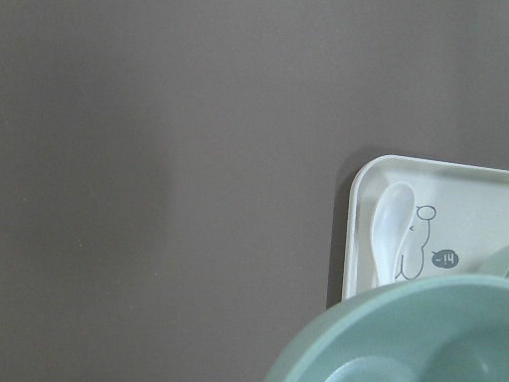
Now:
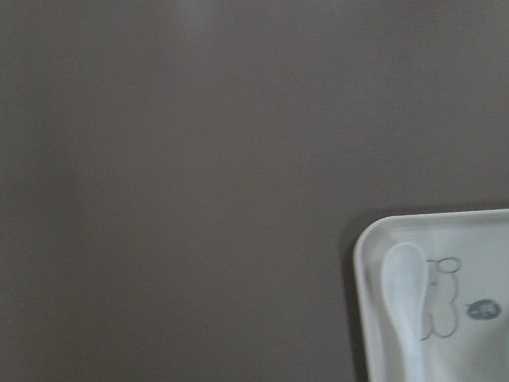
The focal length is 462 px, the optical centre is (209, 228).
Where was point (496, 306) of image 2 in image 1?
[456, 257]
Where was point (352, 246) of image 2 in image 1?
[351, 179]
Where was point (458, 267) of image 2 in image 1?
[434, 215]
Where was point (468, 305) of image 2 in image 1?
[434, 253]
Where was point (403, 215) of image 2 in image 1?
[398, 157]
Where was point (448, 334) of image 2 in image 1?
[413, 277]
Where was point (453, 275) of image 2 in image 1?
[428, 222]
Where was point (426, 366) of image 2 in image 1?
hidden
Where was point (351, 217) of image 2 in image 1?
[352, 150]
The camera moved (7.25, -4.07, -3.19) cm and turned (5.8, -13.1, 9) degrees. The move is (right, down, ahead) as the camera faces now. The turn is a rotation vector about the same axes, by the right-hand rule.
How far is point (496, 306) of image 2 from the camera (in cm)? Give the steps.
Match in image 1: (456, 257)
Lens distortion: small
Without the rotation = (456, 257) rotated by (-5.8, 13.1, -9) degrees = (622, 258)
Disparity in x = 622 - 496 = 126 px
Pixels from centre = 622 - 209 = 413 px
Depth = (focal length * move right - pixels from centre * move ahead) / disparity = (462 * 7.25 - 413 * (-3.19)) / 126 = (3349.5 - (-1317.47)) / 126 = 4666.97 / 126 = 37.0 cm
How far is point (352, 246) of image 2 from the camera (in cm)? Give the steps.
Match in image 1: (351, 179)
Lens distortion: small
Without the rotation = (351, 179) rotated by (-5.8, 13.1, -9) degrees = (468, 191)
Disparity in x = 468 - 352 = 116 px
Pixels from centre = 468 - 209 = 259 px
Depth = (focal length * move right - pixels from centre * move ahead) / disparity = (462 * 7.25 - 259 * (-3.19)) / 116 = (3349.5 - (-826.21)) / 116 = 4175.71 / 116 = 36.0 cm
